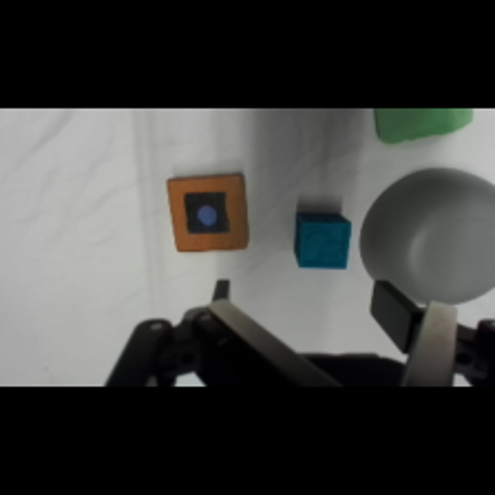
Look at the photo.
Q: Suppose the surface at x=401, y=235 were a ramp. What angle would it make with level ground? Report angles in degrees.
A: 36
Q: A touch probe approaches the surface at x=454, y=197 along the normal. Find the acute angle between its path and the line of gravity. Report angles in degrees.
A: 33
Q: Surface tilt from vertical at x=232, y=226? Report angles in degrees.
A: 89
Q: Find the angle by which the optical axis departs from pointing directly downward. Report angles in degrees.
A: 16
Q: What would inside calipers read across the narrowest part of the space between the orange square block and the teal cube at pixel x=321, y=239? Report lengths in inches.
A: 2
